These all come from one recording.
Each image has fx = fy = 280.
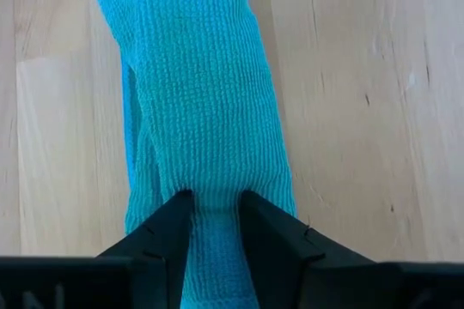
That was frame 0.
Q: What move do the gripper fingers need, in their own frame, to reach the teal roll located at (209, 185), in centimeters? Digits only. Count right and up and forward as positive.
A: 0, 1, 0
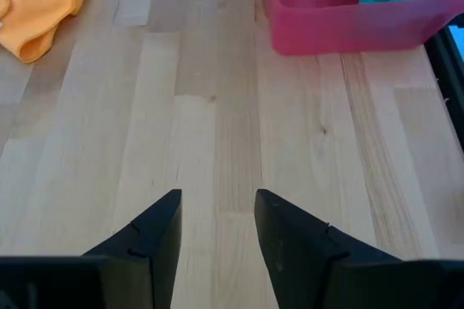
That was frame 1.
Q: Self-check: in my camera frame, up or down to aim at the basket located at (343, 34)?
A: up
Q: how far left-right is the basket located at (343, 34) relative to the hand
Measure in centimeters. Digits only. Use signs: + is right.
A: 15
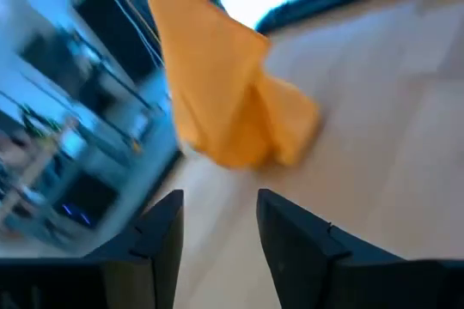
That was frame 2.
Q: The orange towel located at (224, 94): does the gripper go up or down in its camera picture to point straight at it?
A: up
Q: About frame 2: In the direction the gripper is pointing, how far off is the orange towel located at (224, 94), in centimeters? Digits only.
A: 23
